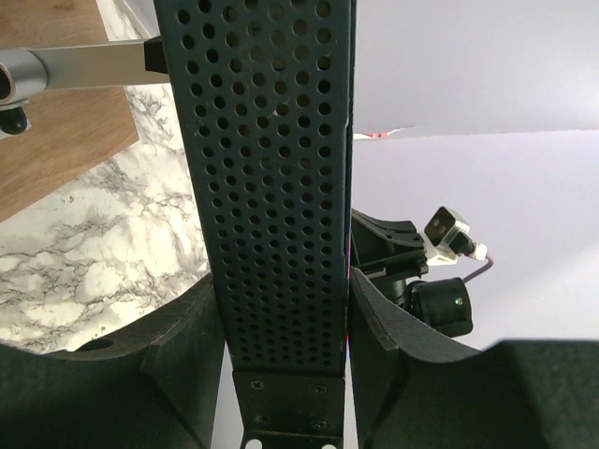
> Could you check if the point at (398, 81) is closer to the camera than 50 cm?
no
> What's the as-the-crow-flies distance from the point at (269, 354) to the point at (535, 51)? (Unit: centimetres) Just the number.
72.5
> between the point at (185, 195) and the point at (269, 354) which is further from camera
point at (185, 195)
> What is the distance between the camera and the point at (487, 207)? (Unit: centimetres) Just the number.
82.1
